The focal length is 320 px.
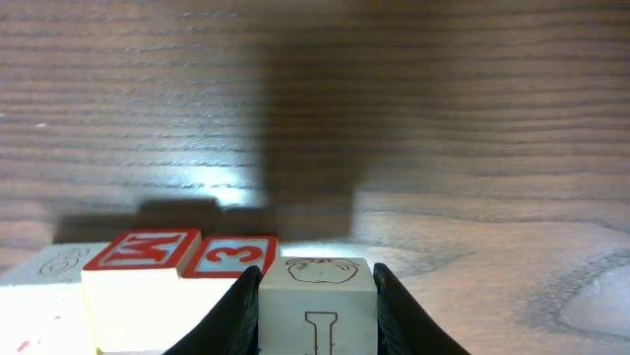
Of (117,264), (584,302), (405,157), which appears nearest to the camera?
(117,264)

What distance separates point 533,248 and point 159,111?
160 millimetres

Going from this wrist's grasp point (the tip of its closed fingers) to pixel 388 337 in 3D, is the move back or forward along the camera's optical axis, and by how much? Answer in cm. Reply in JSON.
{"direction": "back", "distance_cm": 2.1}

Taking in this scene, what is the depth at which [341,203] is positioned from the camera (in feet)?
0.41

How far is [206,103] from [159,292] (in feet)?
0.21

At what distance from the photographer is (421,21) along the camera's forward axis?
0.11 m

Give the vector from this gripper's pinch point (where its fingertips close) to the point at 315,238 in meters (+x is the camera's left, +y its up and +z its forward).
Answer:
(-0.002, 0.010, 0.035)

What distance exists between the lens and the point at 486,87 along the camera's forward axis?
0.12 m

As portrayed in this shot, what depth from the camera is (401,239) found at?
0.13 m

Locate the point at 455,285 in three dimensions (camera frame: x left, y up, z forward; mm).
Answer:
(-62, -48, 138)

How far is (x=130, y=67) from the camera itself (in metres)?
0.11

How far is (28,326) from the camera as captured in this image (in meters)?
0.10

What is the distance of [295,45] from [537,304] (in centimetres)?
15.2

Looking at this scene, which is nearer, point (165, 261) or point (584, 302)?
point (165, 261)

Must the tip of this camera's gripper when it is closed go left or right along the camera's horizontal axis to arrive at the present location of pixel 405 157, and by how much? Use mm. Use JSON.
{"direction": "right", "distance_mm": 36}

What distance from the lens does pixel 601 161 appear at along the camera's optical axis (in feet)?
0.41

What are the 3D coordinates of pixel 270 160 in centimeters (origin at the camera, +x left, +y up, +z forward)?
(1.6, 0.6, 12.1)

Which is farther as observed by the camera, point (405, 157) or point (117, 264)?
point (405, 157)

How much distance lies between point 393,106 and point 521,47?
0.162ft

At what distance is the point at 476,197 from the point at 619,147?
58mm

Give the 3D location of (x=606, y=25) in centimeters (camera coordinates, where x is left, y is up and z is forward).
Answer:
(-10.4, 5.3, 11.2)

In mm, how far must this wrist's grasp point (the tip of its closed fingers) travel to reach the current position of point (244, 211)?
46

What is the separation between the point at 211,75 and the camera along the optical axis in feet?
0.37

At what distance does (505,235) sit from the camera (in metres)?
0.13

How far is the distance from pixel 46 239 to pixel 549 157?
201 mm

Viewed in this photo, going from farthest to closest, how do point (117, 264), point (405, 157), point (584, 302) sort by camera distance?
1. point (584, 302)
2. point (405, 157)
3. point (117, 264)

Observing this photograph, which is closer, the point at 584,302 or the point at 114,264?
the point at 114,264
